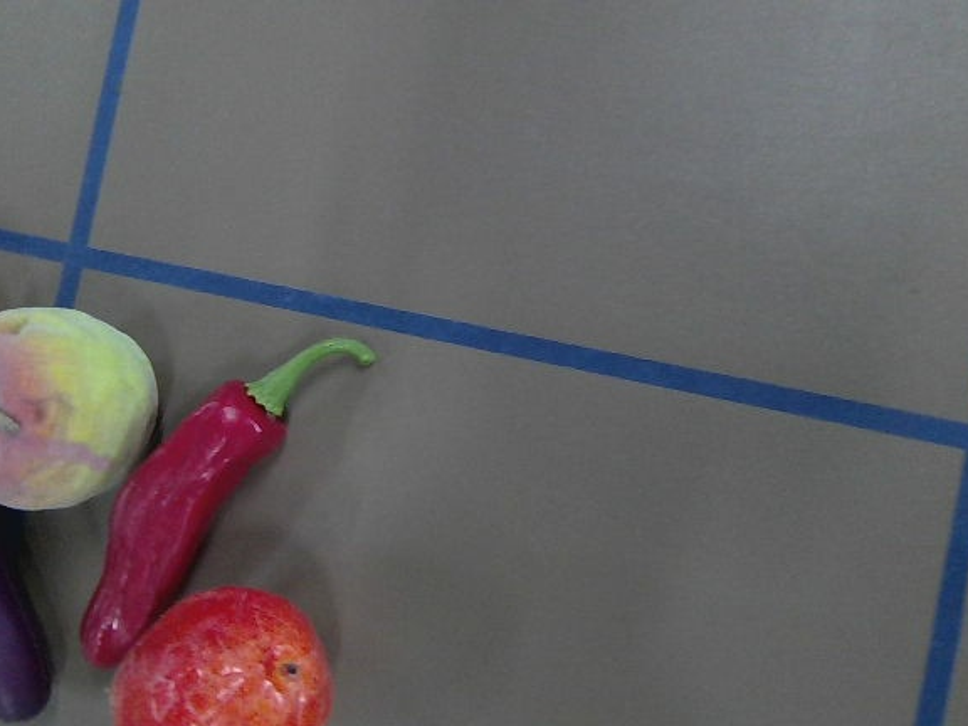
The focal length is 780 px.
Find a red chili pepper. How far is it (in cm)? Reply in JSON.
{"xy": [168, 499], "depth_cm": 30.9}
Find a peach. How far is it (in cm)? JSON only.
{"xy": [76, 382], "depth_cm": 29.1}
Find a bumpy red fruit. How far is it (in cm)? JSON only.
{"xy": [220, 693], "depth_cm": 26.5}
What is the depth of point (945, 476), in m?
0.296
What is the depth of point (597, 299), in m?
0.320
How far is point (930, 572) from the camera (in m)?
0.294
